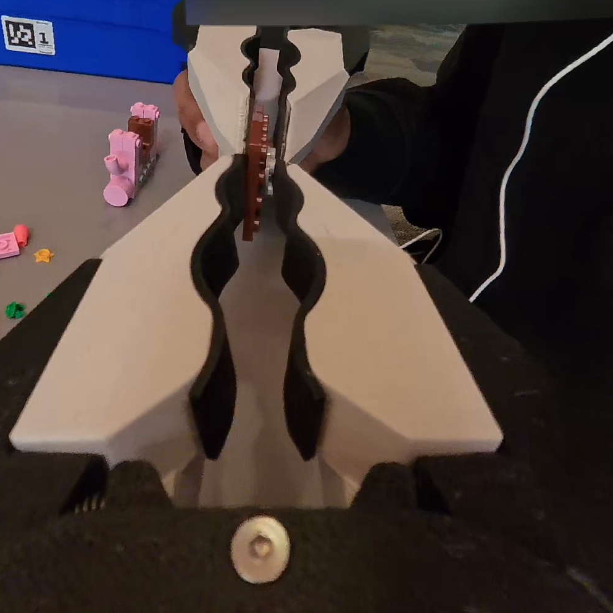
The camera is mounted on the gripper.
Prompt: Find the distance between the point at (42, 316) and the camera.
[a] 146 millimeters
[b] 266 millimeters
[c] 81 millimeters
Response: c

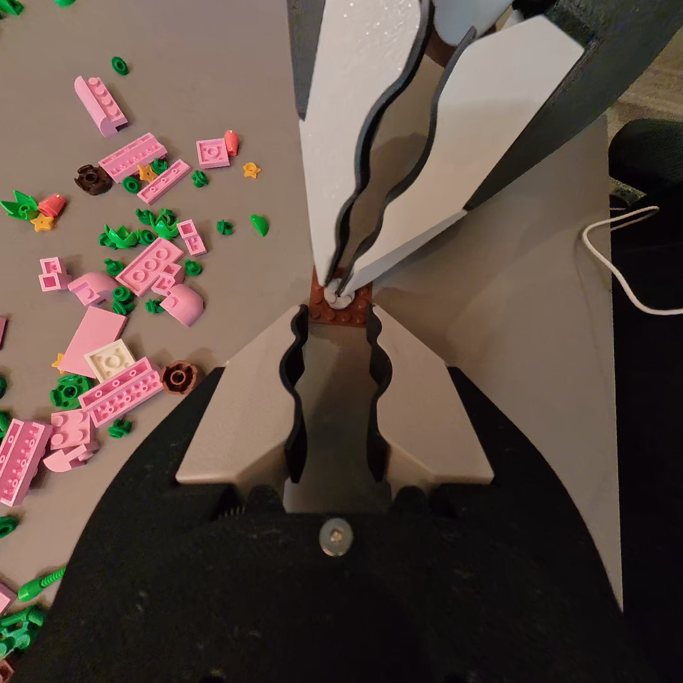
Prompt: Find the distance between the point at (252, 132) and the camera.
[a] 175 millimeters
[b] 306 millimeters
[c] 100 millimeters
Response: a

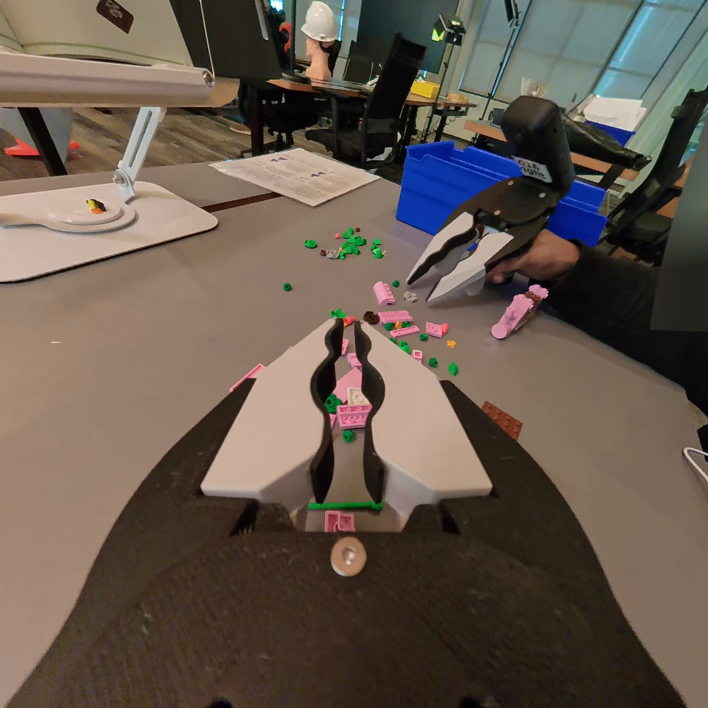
Prompt: Find the distance between the point at (681, 672) and the camera.
[a] 91 millimeters
[b] 236 millimeters
[c] 56 millimeters
[d] 147 millimeters
Response: d

